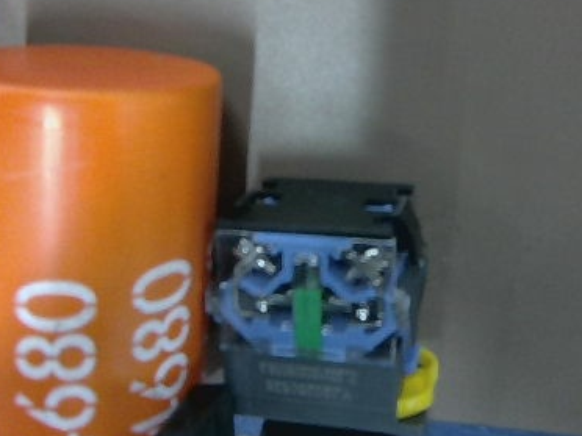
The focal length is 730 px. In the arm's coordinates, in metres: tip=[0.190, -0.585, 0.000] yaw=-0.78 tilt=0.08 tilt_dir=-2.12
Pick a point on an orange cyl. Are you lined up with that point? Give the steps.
Orange cyl: pixel (75, 150)
Going straight down, the gripper lands at: (441, 373)
Offset right in the image ≈ -0.058 m
Offset up in the image ≈ 0.063 m
Image right, in the arm's axes = (cos(yaw), sin(yaw)) = (cos(-0.78), sin(-0.78)) = (0.711, -0.703)
Image up, in the arm's axes = (-sin(yaw), cos(yaw)) = (0.703, 0.711)
Move = offset right * image right + offset up * image up = -0.058 * (0.711, -0.703) + 0.063 * (0.703, 0.711) = (0.003, 0.086) m
Target = tip + move = (0.190, -0.585) + (0.003, 0.086) = (0.193, -0.499) m
Length of the move = sqrt(0.003^2 + 0.086^2) = 0.086 m
Lined up (within 0.02 m)? 0.086 >= 0.02, so no
